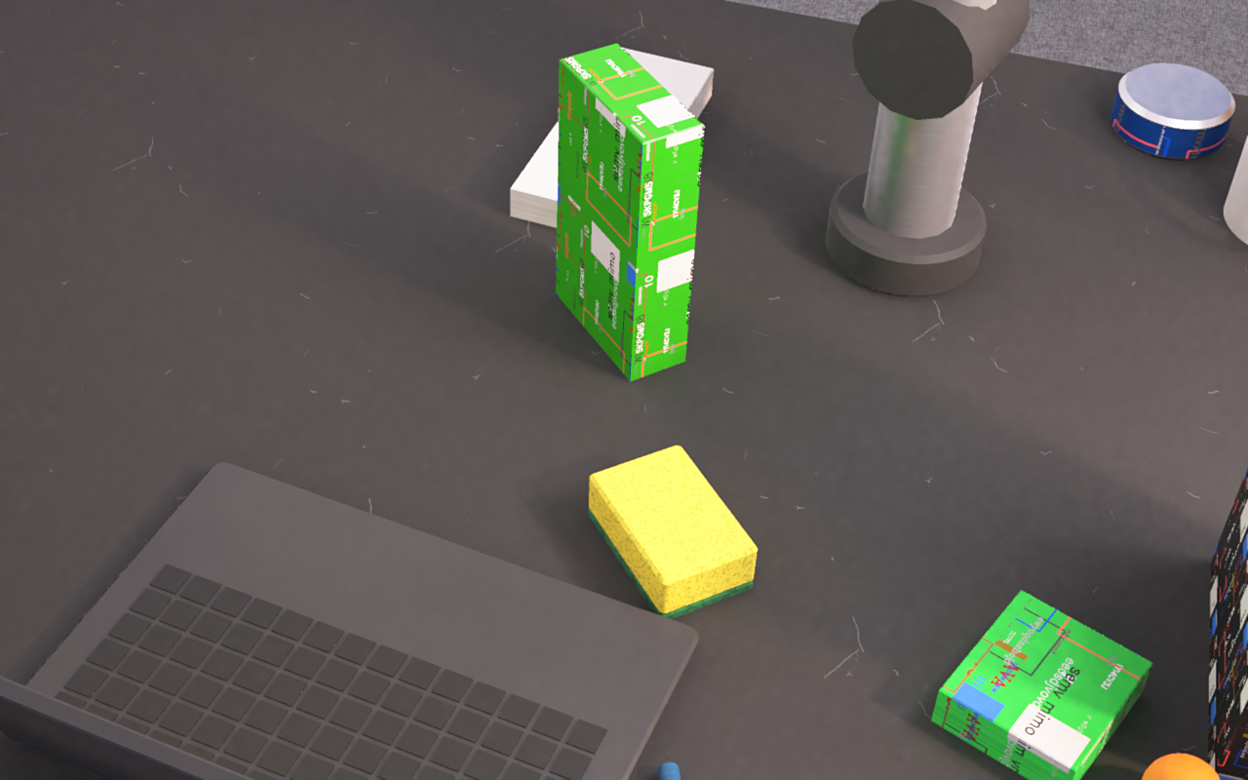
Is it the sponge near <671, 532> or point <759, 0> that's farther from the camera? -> point <759, 0>
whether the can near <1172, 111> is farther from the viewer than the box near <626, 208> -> Yes.
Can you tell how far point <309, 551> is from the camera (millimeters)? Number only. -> 979
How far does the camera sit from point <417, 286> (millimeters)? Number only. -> 1168
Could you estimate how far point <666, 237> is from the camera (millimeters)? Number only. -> 1041
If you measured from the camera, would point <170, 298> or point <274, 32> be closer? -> point <170, 298>
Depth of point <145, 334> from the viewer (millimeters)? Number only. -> 1122
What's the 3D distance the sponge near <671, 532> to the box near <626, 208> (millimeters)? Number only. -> 195
